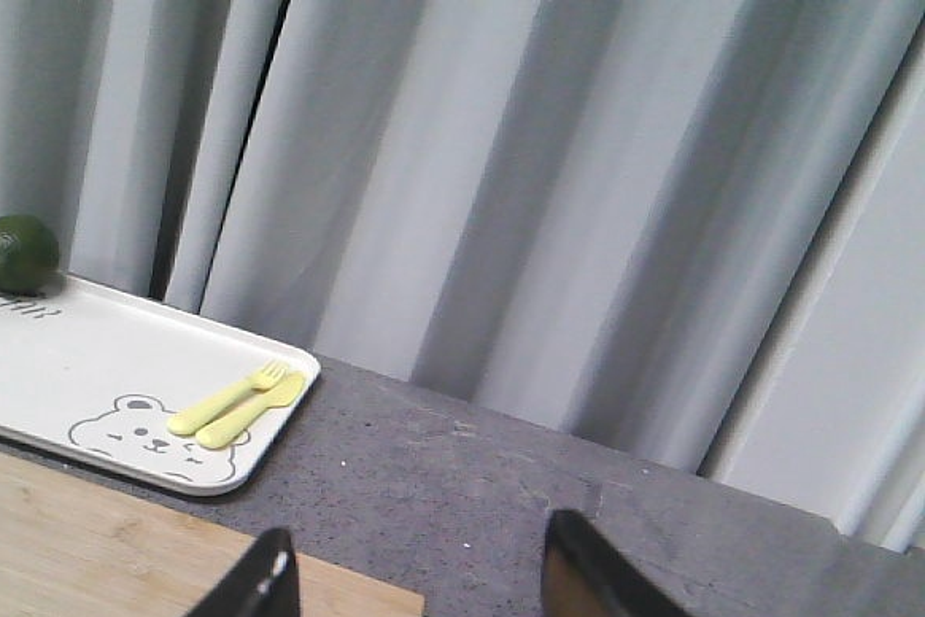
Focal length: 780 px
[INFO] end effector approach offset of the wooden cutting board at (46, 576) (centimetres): 23
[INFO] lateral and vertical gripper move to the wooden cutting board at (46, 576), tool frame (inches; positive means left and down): +7, +7
